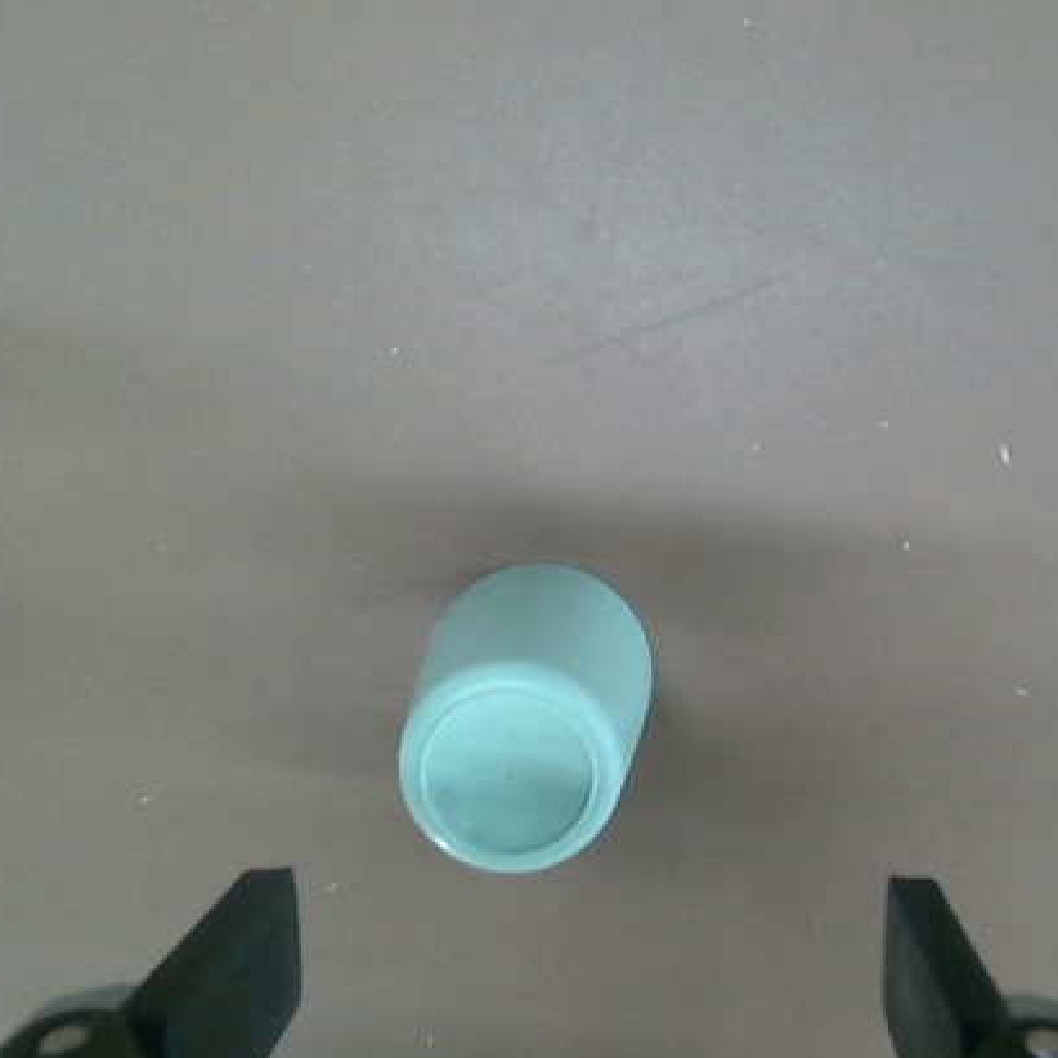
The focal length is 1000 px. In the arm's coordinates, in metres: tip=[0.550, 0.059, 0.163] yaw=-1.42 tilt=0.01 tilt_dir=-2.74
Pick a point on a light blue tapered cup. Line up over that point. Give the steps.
Light blue tapered cup: pixel (534, 688)
Going straight down, the gripper lands at: (620, 727)
Gap right in the image ~ -0.020 m
Gap up in the image ~ 0.012 m
Image right, in the arm's axes = (cos(yaw), sin(yaw)) = (cos(-1.42), sin(-1.42)) = (0.150, -0.989)
Image up, in the arm's axes = (-sin(yaw), cos(yaw)) = (0.989, 0.150)
Move = gap right * image right + gap up * image up = -0.020 * (0.150, -0.989) + 0.012 * (0.989, 0.150) = (0.009, 0.022) m
New position = tip + move = (0.550, 0.059) + (0.009, 0.022) = (0.559, 0.081) m
Distance to move = sqrt(0.009**2 + 0.022**2) = 0.024 m
Lined up already (within 0.02 m)? 0.024 >= 0.02, so no
